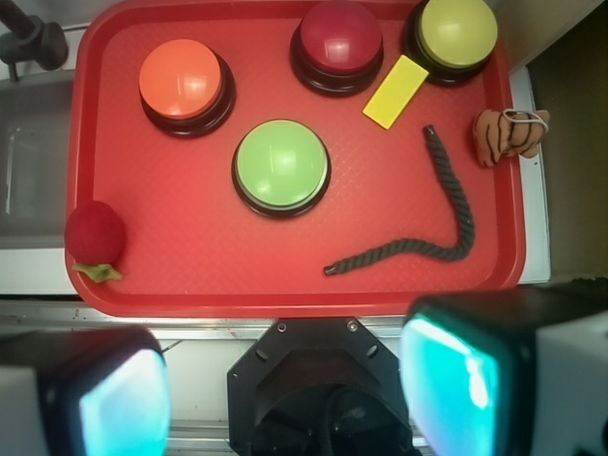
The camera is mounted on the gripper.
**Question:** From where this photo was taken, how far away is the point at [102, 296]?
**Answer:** approximately 26.7 cm

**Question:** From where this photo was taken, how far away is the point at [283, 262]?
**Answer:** approximately 28.7 cm

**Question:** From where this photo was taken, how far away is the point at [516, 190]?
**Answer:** approximately 29.2 cm

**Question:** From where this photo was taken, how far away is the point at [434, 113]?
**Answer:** approximately 30.6 cm

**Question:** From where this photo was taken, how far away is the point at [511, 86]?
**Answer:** approximately 31.3 cm

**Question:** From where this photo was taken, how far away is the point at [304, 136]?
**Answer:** approximately 26.8 cm

